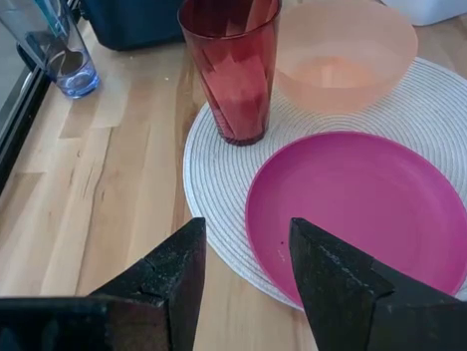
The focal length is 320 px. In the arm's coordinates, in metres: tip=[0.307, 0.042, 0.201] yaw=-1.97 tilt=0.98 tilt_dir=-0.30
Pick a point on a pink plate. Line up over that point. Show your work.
Pink plate: pixel (348, 180)
Spot straight below the gripper: (268, 337)
Error right in the picture ≈ 0.097 m
Error up in the picture ≈ 0.144 m
Picture right, in the arm's axes = (cos(yaw), sin(yaw)) = (cos(-1.97), sin(-1.97)) = (-0.389, -0.921)
Picture up, in the arm's axes = (-sin(yaw), cos(yaw)) = (0.921, -0.389)
Move = error right × picture right + error up × picture up = 0.097 × (-0.389, -0.921) + 0.144 × (0.921, -0.389) = (0.095, -0.145) m
Goal = tip + move = (0.307, 0.042) + (0.095, -0.145) = (0.402, -0.103) m
Length of the move = √(0.095² + (-0.145)²) = 0.173 m
Already lined up (within 0.02 m)? 0.173 ≥ 0.02, so no
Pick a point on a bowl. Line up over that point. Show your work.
Bowl: pixel (348, 38)
Spot straight below the gripper: (268, 337)
Error right in the picture ≈ 0.142 m
Error up in the picture ≈ 0.358 m
Picture right, in the arm's axes = (cos(yaw), sin(yaw)) = (cos(-1.97), sin(-1.97)) = (-0.389, -0.921)
Picture up, in the arm's axes = (-sin(yaw), cos(yaw)) = (0.921, -0.389)
Move = error right × picture right + error up × picture up = 0.142 × (-0.389, -0.921) + 0.358 × (0.921, -0.389) = (0.274, -0.270) m
Goal = tip + move = (0.307, 0.042) + (0.274, -0.270) = (0.581, -0.228) m
Length of the move = √(0.274² + (-0.270)²) = 0.385 m
Already lined up (within 0.02 m)? 0.385 ≥ 0.02, so no
